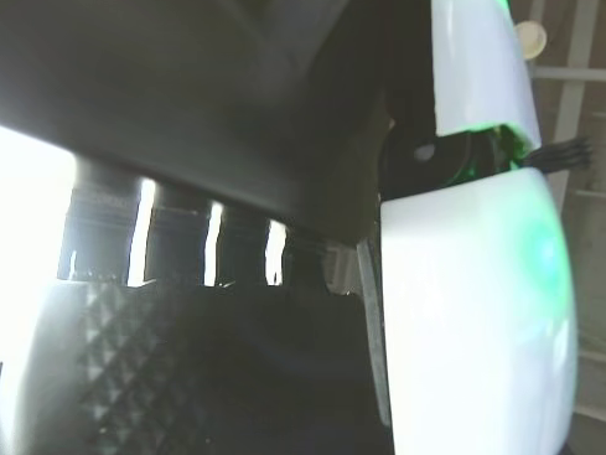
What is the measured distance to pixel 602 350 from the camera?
222.0 cm

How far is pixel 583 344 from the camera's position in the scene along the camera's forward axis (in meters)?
2.263

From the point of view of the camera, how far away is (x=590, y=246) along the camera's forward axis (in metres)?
2.328

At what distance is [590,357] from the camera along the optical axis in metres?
2.238
